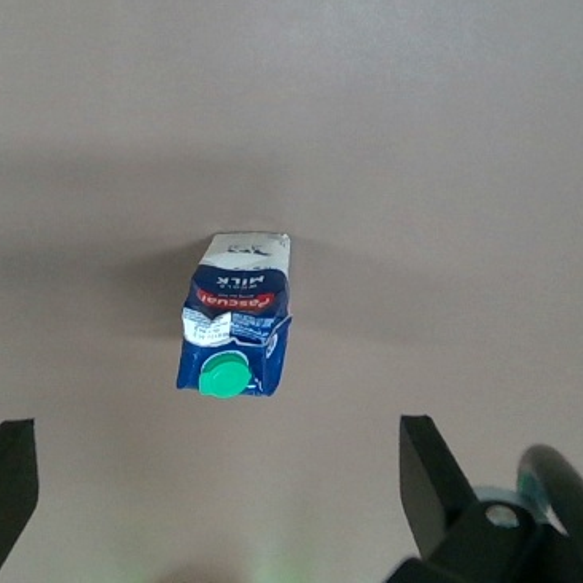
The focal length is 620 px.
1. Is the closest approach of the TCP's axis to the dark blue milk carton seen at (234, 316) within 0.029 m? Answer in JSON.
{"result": false}
